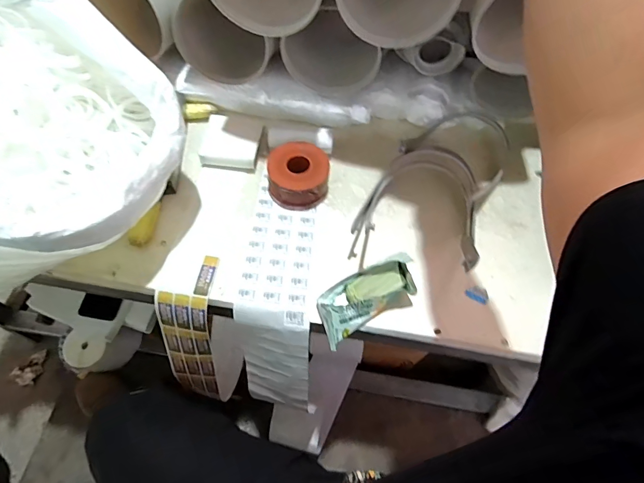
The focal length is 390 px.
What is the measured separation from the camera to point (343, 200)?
0.649 meters

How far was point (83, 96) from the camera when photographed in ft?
1.823

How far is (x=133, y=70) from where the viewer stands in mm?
514

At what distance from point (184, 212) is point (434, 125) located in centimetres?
47.1

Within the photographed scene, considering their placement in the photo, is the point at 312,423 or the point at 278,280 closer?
the point at 278,280

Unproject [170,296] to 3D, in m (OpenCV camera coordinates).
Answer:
(-0.213, 0.077, 0.541)

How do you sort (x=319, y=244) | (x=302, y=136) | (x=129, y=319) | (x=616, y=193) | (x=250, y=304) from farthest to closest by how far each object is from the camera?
1. (x=129, y=319)
2. (x=302, y=136)
3. (x=319, y=244)
4. (x=250, y=304)
5. (x=616, y=193)

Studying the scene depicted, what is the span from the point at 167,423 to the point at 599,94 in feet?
1.834

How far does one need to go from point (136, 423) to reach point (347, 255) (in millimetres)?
366

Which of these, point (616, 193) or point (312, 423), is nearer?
point (616, 193)

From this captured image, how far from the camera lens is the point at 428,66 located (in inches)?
26.70

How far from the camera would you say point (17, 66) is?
1.684 ft

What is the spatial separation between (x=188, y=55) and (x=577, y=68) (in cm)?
59.0

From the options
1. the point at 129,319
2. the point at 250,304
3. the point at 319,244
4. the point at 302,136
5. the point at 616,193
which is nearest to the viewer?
the point at 616,193

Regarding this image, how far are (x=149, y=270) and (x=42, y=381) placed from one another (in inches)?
30.26

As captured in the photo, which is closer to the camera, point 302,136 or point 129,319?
point 302,136

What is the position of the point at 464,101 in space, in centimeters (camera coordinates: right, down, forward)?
(26.4, -26.0, 73.1)

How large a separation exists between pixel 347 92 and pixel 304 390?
0.510m

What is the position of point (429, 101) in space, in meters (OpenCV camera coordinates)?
(0.192, -0.252, 0.704)

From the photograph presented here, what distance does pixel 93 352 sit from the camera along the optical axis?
843 mm

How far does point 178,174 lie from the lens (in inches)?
25.37

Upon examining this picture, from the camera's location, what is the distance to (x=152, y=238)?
58.2 cm

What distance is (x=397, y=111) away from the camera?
734 millimetres
